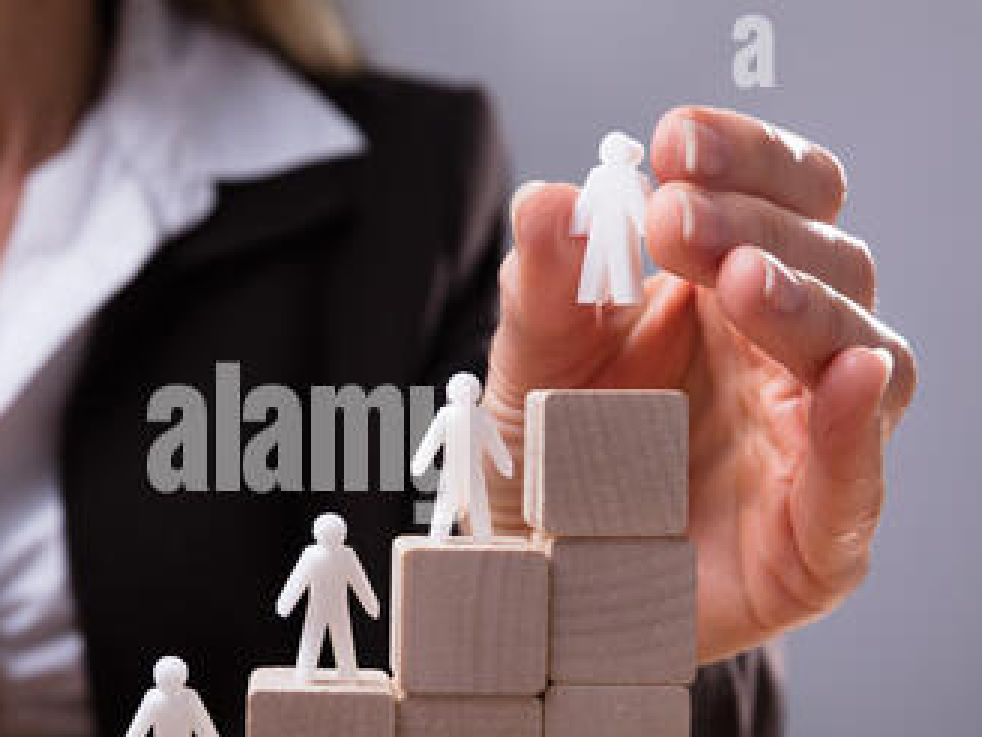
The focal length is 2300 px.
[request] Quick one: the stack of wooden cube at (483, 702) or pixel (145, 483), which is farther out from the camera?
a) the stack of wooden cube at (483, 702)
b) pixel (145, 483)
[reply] b)
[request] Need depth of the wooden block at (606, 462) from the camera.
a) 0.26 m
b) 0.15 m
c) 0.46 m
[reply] c)
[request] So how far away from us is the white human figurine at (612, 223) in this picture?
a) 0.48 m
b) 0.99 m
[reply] a)
